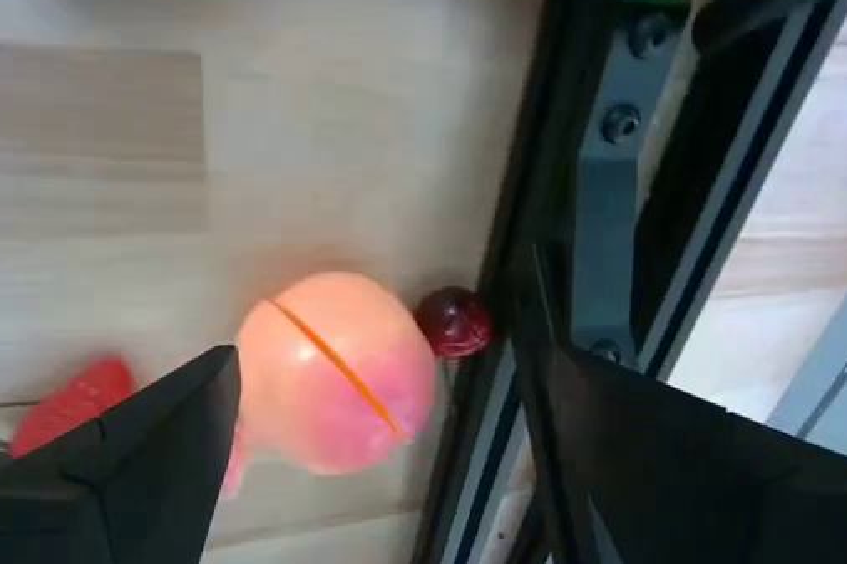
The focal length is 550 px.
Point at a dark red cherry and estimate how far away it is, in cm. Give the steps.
Position in the image: (454, 318)
Edge pixels: (437, 290), (473, 354)
Size in pixels = √((473 - 437)² + (354 - 290)²) = 73 px
Actual size ≈ 2.2 cm
Distance = focal length · actual size / size in pixels = 550 · 2.2 / 73 = 16.6 cm
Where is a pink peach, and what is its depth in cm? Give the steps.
Position in the image: (335, 375)
Edge pixels: (334, 271), (341, 472)
Size in pixels = √((341 - 334)² + (472 - 271)²) = 201 px
Actual size ≈ 5.2 cm
Distance = focal length · actual size / size in pixels = 550 · 5.2 / 201 = 14.2 cm
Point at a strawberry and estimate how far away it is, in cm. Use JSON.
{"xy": [77, 407], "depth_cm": 14.4}
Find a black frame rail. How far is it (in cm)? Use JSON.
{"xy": [613, 194], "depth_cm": 13.0}
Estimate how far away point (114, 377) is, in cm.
14.9
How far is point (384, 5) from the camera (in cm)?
12.4
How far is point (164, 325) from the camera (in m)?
0.151
